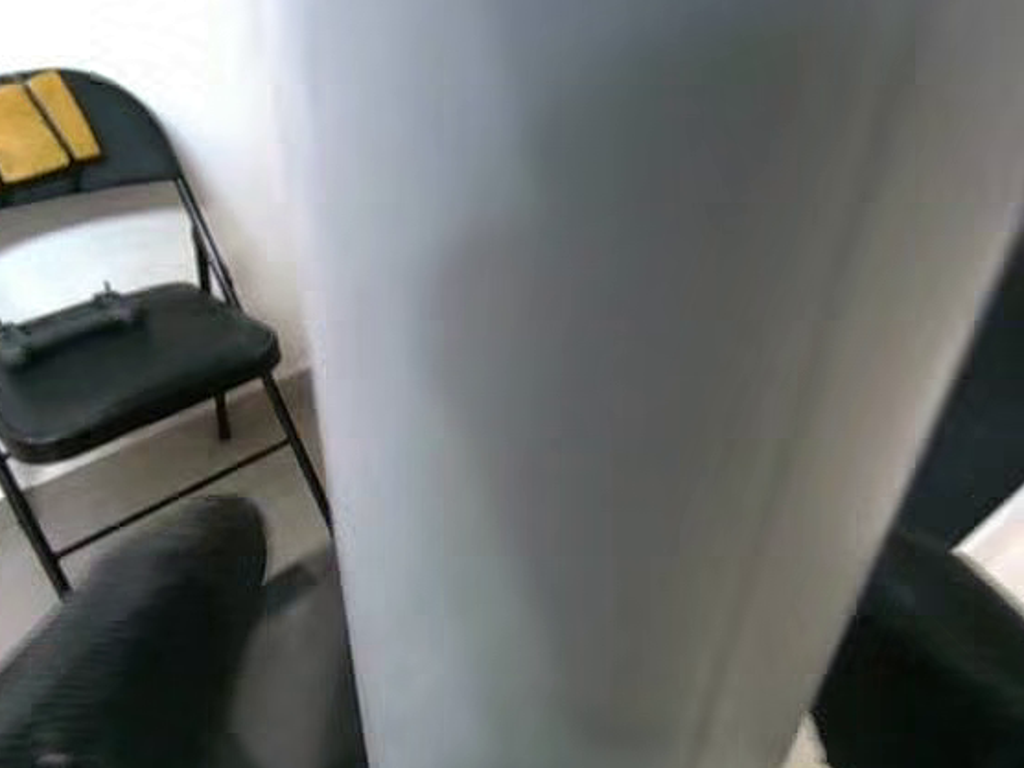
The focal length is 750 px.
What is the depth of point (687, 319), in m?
0.043
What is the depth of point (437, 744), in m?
0.069
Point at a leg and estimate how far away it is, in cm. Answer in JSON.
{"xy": [592, 428], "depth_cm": 4.7}
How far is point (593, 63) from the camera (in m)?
0.037
